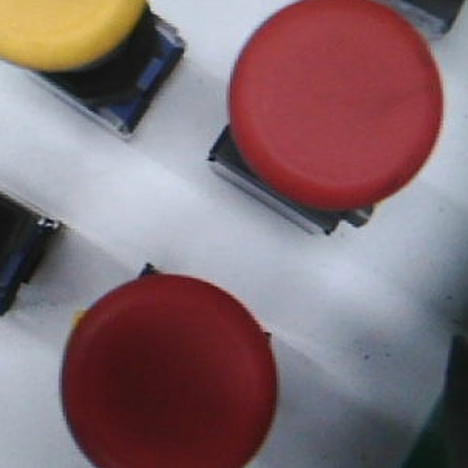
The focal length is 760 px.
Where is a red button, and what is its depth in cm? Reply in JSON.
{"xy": [169, 376], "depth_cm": 13.1}
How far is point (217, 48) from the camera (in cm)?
21.1
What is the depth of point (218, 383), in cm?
13.1
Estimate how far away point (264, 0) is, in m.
0.212
